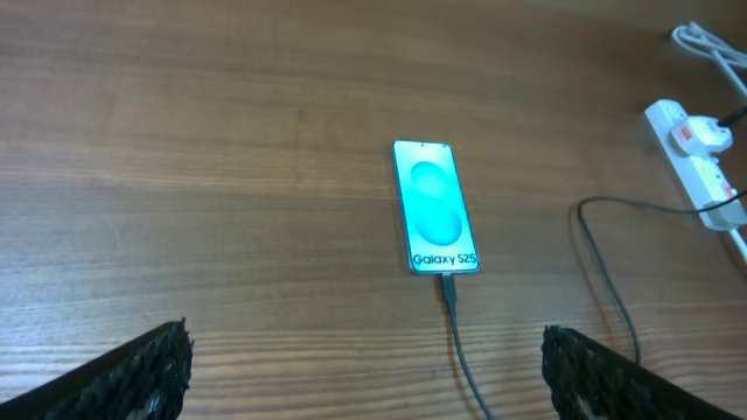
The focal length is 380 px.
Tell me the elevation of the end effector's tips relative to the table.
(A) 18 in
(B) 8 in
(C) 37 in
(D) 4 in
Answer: B
